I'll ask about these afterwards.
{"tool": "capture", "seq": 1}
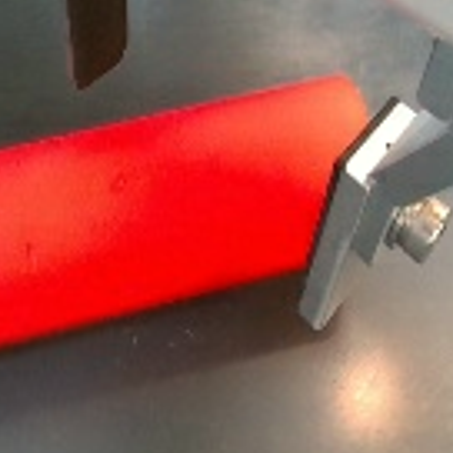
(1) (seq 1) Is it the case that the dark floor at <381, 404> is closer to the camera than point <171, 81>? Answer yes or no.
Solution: Yes
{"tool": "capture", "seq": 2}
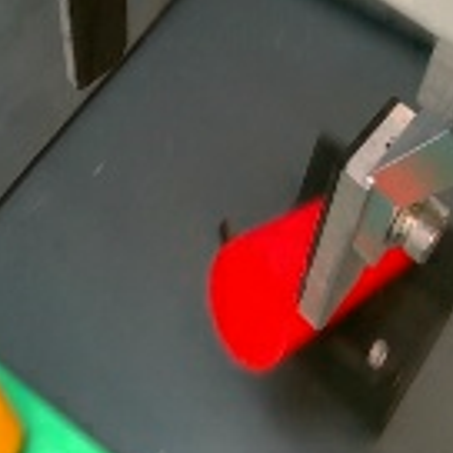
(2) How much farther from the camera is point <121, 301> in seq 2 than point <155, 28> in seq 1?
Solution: 180 mm
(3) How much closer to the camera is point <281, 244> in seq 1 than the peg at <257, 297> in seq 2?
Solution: 75 mm
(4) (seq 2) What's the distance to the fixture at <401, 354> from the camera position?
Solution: 345 mm
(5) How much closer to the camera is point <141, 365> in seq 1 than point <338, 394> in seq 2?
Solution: 158 mm
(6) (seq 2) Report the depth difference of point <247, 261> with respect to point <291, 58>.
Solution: -221 mm
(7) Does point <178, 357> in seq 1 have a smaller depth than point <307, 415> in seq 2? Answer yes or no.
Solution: Yes
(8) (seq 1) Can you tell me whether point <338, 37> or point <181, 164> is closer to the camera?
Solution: Point <181, 164>
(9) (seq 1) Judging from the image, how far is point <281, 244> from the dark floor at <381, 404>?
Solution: 52 mm
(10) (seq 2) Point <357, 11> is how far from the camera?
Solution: 480 mm
